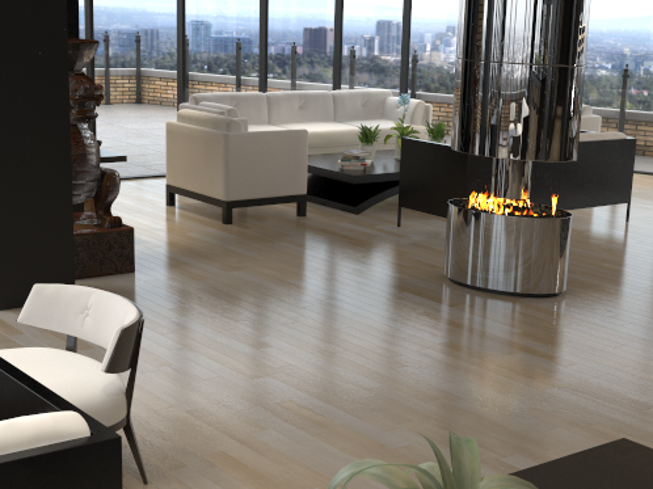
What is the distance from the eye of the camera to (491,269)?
7500 mm

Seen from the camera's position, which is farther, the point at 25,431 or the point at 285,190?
the point at 285,190

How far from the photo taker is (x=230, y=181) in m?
9.49

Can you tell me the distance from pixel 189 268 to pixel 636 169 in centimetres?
709

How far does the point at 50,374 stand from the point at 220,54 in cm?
816

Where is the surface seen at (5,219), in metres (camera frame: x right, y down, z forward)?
(-1.83, -0.14, 6.75)

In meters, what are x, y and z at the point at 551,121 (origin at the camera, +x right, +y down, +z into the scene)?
(1.40, -0.77, 7.21)

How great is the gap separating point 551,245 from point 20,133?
3.31 metres

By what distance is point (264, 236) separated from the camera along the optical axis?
913 centimetres

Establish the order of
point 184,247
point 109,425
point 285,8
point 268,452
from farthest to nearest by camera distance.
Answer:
point 285,8
point 184,247
point 268,452
point 109,425

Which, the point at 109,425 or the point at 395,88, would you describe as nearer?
the point at 109,425

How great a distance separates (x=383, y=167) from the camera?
1063cm

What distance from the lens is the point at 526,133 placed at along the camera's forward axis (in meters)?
7.24

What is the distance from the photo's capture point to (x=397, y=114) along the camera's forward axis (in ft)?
42.0

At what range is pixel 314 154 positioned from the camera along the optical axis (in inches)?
467

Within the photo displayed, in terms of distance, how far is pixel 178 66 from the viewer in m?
11.8

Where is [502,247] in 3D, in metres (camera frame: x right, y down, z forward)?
(1.14, 0.02, 7.44)

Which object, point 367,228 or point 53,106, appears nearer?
point 53,106

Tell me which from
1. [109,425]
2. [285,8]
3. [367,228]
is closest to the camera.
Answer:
[109,425]

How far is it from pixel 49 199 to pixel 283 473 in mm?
2958

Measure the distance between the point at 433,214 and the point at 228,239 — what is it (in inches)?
65.2

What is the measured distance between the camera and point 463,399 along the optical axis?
5.51m

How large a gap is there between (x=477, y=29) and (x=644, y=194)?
16.8 ft
